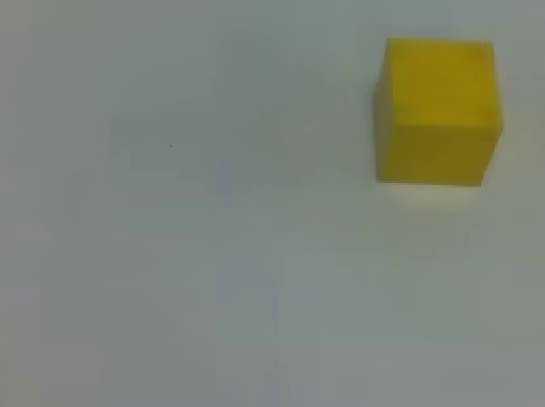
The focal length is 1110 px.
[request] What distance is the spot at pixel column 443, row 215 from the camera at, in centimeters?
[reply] Approx. 41.2 cm
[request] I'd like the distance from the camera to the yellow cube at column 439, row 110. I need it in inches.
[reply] Approx. 15.1 in
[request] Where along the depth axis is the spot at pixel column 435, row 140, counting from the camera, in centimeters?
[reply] Approx. 39.0 cm
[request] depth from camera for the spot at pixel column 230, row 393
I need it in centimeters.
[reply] Approx. 36.8 cm
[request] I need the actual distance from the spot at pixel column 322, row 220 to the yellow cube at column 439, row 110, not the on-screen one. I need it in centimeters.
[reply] Approx. 6.1 cm
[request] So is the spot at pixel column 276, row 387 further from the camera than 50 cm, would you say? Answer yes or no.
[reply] No
